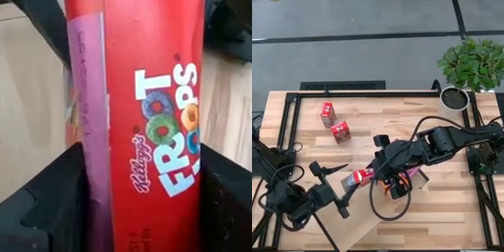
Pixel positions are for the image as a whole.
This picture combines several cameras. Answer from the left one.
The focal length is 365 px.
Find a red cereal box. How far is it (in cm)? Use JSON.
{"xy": [144, 118], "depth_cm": 8.0}
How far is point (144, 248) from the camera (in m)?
0.083
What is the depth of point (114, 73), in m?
0.080
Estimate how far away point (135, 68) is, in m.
0.079
